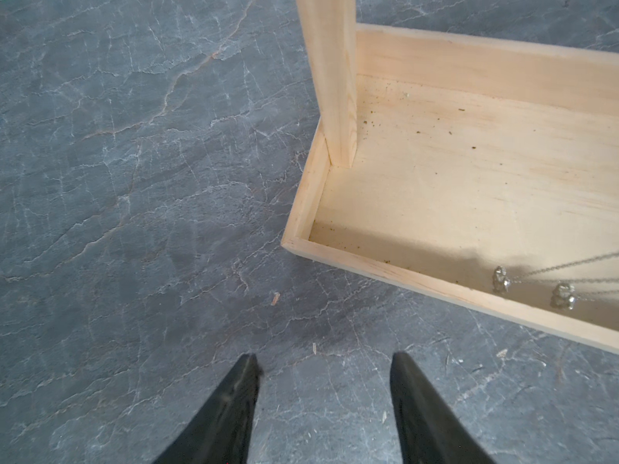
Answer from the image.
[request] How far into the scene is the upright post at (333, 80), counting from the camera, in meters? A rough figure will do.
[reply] Approximately 0.11 meters
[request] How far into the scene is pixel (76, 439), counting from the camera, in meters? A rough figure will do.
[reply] Approximately 0.18 meters
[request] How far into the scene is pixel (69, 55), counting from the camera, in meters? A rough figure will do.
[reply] Approximately 0.27 meters
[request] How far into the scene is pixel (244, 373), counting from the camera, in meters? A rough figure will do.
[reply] Approximately 0.09 meters
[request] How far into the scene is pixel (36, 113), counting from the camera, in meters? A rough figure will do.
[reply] Approximately 0.25 meters
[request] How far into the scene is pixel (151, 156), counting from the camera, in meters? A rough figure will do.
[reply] Approximately 0.22 meters
